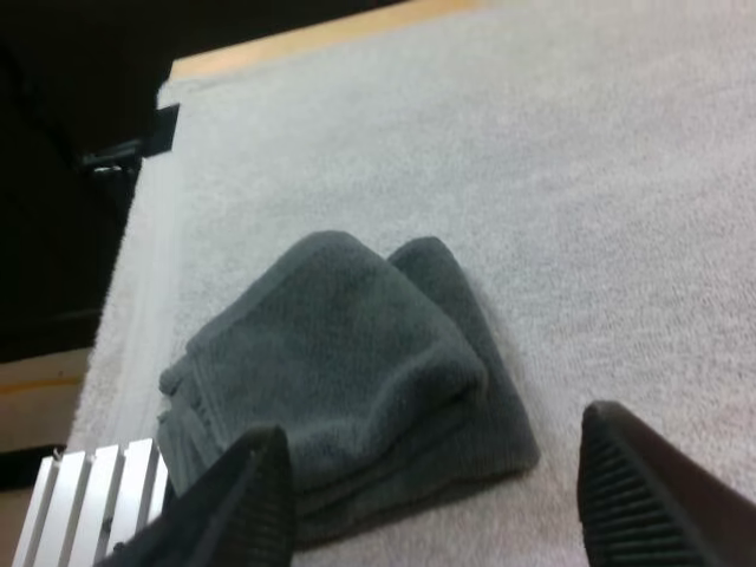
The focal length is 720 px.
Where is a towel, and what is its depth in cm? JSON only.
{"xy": [352, 349], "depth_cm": 30.9}
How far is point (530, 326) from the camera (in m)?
0.332
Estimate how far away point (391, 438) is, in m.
0.277
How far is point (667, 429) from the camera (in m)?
0.281
